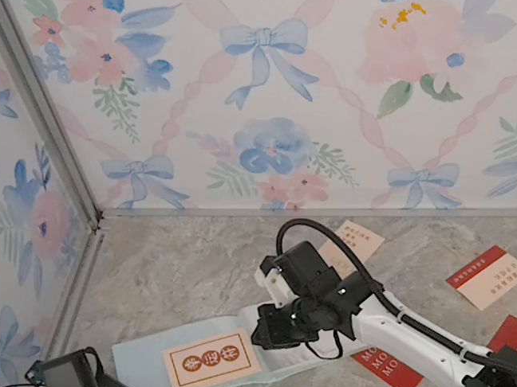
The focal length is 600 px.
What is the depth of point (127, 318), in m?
1.068
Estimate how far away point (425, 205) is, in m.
1.258
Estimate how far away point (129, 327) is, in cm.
105.4
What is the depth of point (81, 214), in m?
1.235
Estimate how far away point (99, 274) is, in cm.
114.7
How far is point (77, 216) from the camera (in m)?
1.232
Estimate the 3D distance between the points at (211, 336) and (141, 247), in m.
0.287
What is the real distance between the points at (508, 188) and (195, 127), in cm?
63.2
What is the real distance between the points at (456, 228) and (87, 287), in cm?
73.5
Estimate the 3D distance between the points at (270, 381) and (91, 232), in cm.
55.9
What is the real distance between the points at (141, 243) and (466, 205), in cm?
67.5
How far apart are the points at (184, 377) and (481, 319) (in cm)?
52.2
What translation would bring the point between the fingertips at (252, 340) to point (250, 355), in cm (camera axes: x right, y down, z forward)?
-0.3, 2.6, 0.3
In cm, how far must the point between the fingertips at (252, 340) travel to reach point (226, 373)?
6.9
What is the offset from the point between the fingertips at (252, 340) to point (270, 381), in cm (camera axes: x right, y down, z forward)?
3.0, 6.7, -0.3
